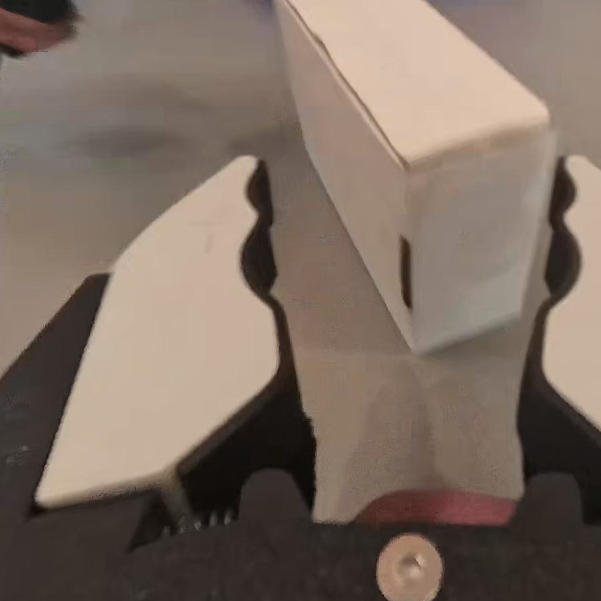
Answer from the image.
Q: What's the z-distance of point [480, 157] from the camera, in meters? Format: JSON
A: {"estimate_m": 0.144}
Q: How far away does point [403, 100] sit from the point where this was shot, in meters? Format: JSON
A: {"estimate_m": 0.154}
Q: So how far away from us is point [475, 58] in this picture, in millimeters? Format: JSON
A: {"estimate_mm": 162}
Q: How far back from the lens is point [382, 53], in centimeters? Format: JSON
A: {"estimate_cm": 17.3}
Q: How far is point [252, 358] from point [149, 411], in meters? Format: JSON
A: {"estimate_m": 0.014}
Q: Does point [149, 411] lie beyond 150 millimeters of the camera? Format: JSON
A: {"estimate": false}
